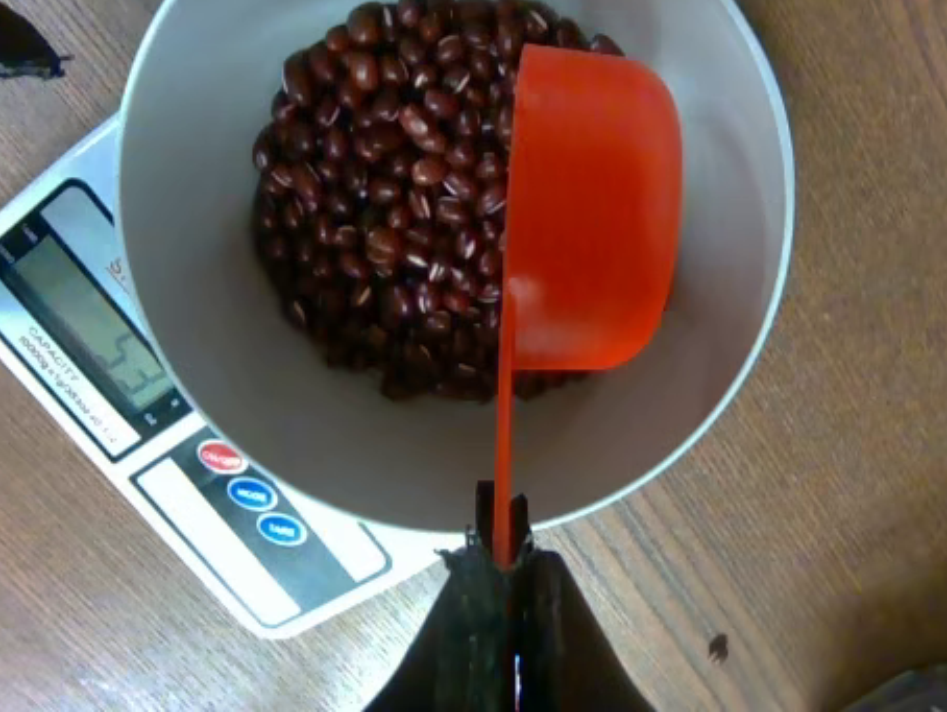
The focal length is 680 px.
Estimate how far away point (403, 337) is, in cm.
16.4
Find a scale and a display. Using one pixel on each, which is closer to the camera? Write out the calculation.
Scale: at (284, 556), depth ~ 21.2 cm
Display: at (65, 301), depth ~ 19.0 cm
Depths: 19.0 < 21.2
Answer: display
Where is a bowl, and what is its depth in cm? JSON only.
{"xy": [386, 460], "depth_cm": 15.1}
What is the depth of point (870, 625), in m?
0.243
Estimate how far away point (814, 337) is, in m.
0.215
